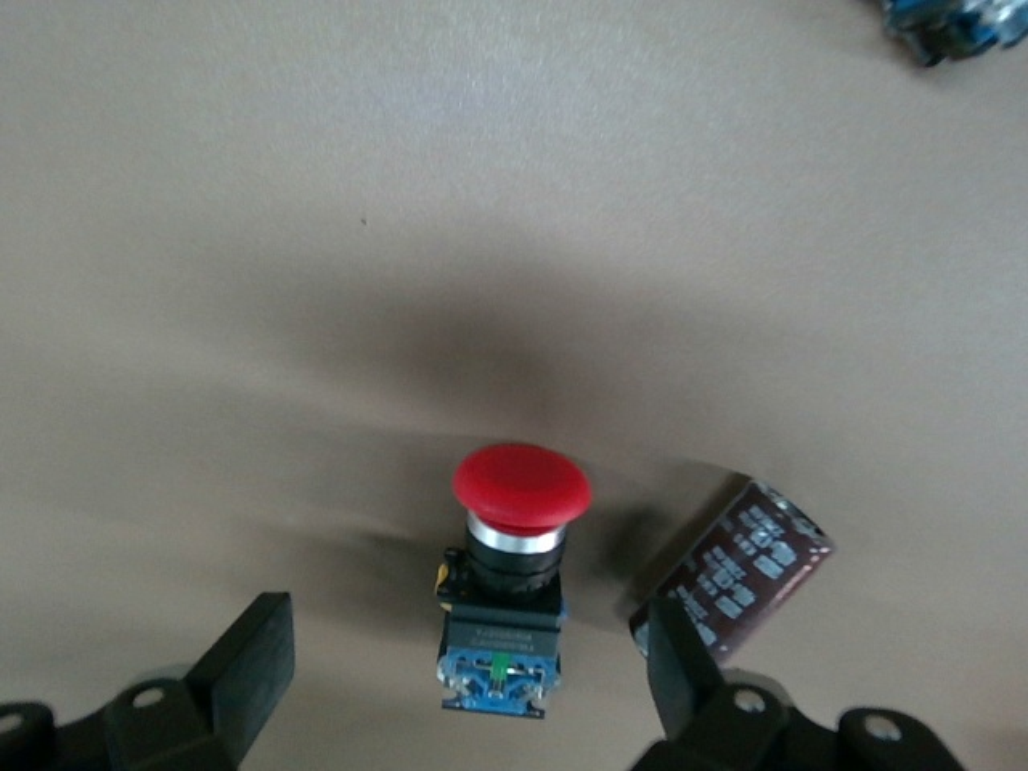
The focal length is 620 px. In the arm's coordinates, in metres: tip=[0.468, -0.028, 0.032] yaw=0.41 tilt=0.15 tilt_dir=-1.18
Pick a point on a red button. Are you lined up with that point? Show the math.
Red button: pixel (522, 489)
Going straight down, the gripper lands at: (479, 588)
Gap right in the picture ≈ 0.012 m
Gap up in the picture ≈ 0.031 m
Picture right, in the arm's axes = (cos(yaw), sin(yaw)) = (cos(0.41), sin(0.41)) = (0.917, 0.399)
Picture up, in the arm's axes = (-sin(yaw), cos(yaw)) = (-0.399, 0.917)
Move = gap right × picture right + gap up × picture up = 0.012 × (0.917, 0.399) + 0.031 × (-0.399, 0.917) = (-0.001, 0.033) m
Goal = tip + move = (0.468, -0.028) + (-0.001, 0.033) = (0.467, 0.005) m
Distance to move = √((-0.001)² + 0.033²) = 0.033 m
Lined up (within 0.02 m)? 0.033 ≥ 0.02, so no
